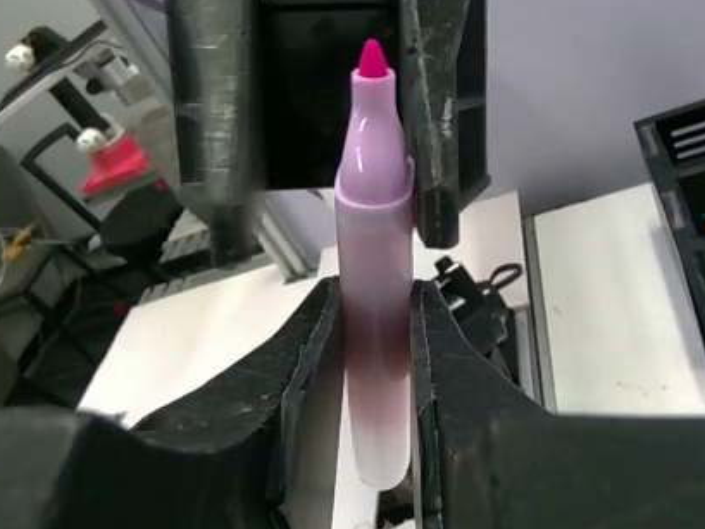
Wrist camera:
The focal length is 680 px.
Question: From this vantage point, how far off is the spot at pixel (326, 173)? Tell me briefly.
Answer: It's about 7.6 inches away.

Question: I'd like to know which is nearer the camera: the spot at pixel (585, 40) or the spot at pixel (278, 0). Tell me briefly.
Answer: Pretty sure it's the spot at pixel (278, 0).

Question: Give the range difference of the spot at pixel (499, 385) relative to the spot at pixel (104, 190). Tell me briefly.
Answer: Around -54.2 inches, I think.

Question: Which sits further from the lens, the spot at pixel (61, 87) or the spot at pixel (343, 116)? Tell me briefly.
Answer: The spot at pixel (61, 87), it's more distant.

